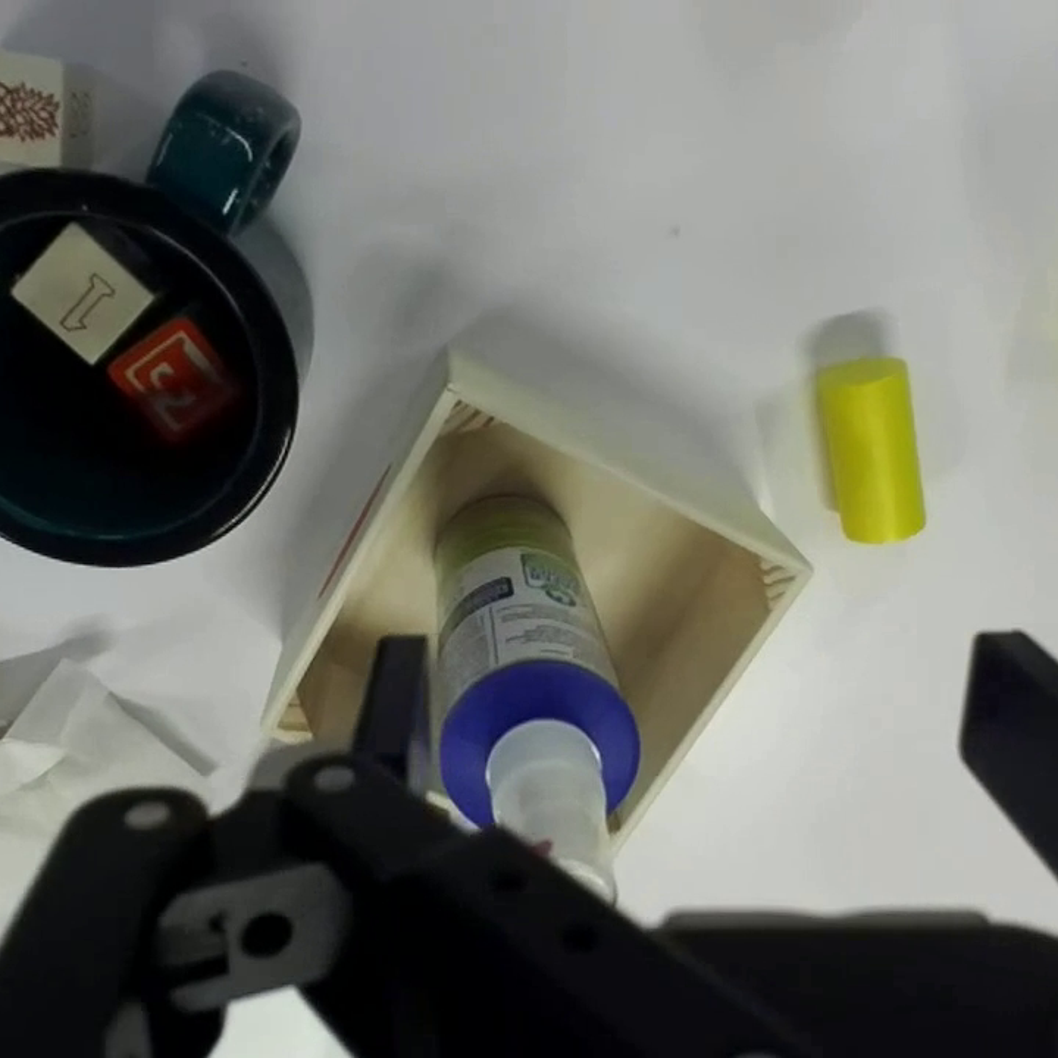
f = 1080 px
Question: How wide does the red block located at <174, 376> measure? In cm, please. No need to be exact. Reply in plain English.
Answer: The real width of the red block located at <174, 376> is roughly 3cm.

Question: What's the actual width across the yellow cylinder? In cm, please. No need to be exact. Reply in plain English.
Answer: To grasp the yellow cylinder, the gripper must open about 3cm.

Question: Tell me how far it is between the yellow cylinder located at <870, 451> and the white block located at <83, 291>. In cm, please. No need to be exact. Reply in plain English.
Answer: As the crow flies, the yellow cylinder to the white block located at <83, 291> is 26cm.

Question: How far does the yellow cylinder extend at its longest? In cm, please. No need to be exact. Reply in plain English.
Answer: The estimated length of the yellow cylinder is 6cm.

